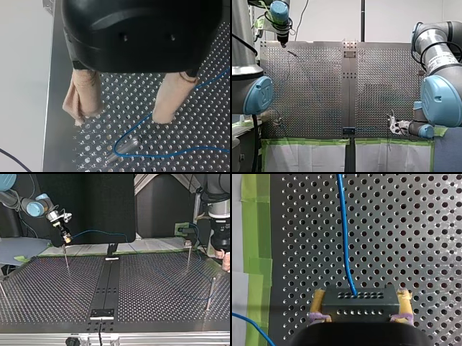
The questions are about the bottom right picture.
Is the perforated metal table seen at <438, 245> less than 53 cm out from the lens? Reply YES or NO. YES.
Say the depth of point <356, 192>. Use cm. ~33.3 cm.
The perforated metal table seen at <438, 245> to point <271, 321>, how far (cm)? ~28.6 cm.
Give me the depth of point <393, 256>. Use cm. ~32.5 cm.
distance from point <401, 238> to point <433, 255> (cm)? ~5.3 cm.
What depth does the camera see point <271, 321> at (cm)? ~35.6 cm.
